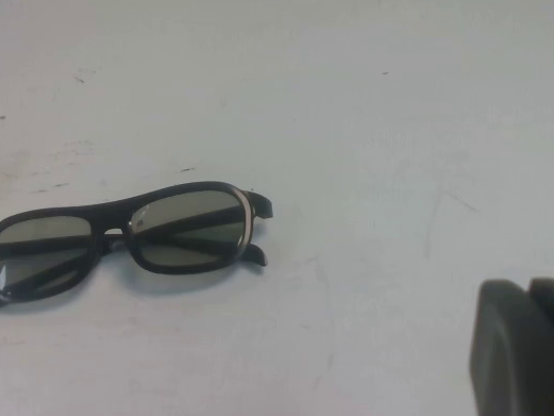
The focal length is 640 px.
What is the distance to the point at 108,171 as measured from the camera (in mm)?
422

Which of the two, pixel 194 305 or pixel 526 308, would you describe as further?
pixel 194 305

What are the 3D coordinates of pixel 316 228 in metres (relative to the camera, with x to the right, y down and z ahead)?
(0.022, 0.011, 0.353)

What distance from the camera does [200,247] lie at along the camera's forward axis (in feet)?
1.096

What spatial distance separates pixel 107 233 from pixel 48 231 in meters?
0.031

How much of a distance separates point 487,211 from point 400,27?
21.4cm

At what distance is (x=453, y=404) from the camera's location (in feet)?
0.865

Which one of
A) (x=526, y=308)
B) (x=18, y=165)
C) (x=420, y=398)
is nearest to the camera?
(x=526, y=308)

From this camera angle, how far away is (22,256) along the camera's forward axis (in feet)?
1.149

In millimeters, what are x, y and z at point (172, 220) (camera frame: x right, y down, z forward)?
(-55, 7, 342)

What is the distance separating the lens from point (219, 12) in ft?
1.886

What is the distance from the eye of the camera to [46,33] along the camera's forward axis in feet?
1.959

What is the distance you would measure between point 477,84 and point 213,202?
20.3cm

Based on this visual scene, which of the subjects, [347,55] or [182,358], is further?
[347,55]

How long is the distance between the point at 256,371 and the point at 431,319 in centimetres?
8.3

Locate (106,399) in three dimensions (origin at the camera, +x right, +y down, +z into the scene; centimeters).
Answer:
(-7.7, 8.6, 29.3)

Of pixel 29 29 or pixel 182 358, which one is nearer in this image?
pixel 182 358

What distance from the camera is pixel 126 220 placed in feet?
1.153

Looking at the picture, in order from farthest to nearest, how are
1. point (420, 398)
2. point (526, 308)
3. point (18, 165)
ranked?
point (18, 165), point (420, 398), point (526, 308)

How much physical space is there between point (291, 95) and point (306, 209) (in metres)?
0.121

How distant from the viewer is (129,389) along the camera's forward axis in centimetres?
29.5

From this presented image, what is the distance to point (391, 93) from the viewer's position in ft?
1.435

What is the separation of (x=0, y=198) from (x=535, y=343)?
39.5cm
